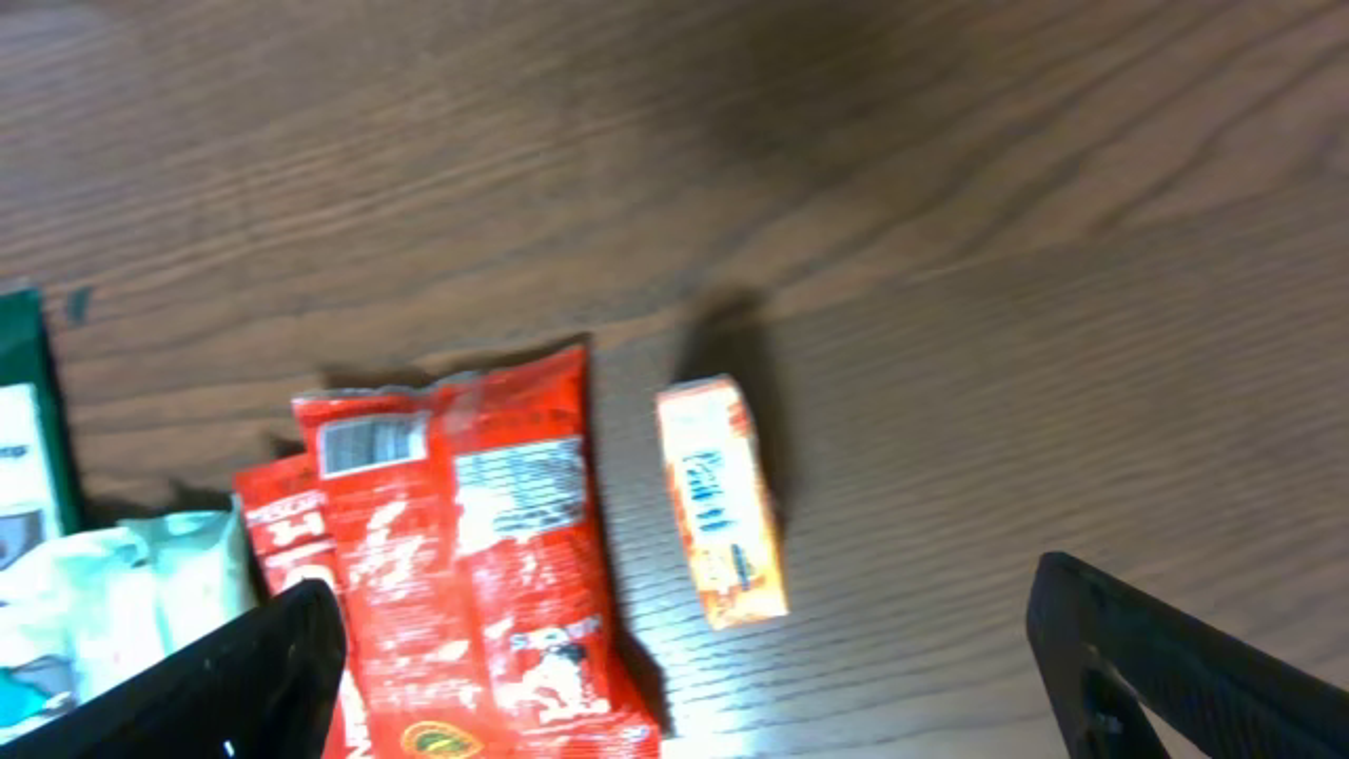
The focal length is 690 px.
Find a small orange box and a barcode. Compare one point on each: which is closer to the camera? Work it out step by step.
Small orange box: at (713, 473), depth ≈ 20.7 cm
Barcode: at (372, 441), depth ≈ 24.3 cm
Comparison: 20.7 < 24.3
Closer to the camera: small orange box
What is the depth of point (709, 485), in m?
0.207
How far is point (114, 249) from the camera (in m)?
0.281
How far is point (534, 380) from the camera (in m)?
0.250
